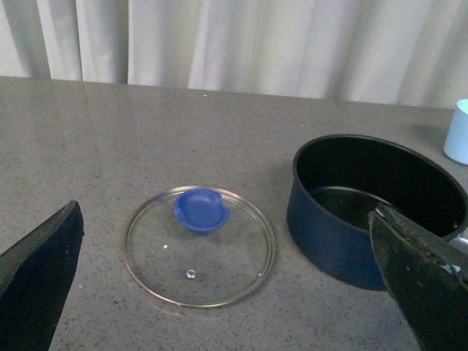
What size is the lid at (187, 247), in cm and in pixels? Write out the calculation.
Real size ≈ 16.4 cm
Edges: (126, 247), (275, 247)
Apparent size = 275 − 126 = 149 px
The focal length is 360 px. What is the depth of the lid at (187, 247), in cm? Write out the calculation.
Depth = focal length × real size ÷ apparent size = 360 × 16.4 ÷ 149 = 39.6 cm
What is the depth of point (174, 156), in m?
0.542
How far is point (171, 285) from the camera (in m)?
0.352
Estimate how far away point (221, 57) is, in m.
0.704
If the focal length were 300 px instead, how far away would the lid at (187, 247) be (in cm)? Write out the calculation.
Depth = focal length × real size ÷ apparent size = 300 × 16.4 ÷ 149 = 33.0 cm
